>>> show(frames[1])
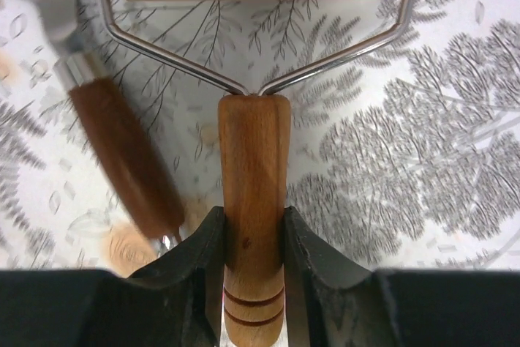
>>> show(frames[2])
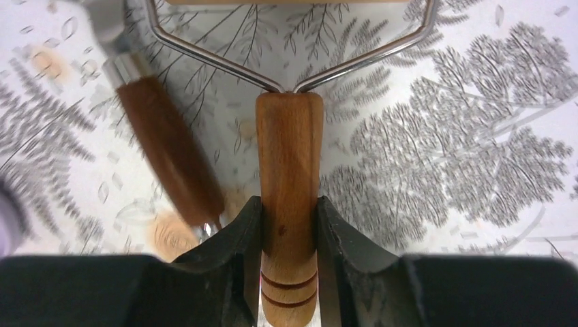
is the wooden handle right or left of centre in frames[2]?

left

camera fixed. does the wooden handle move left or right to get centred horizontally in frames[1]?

right

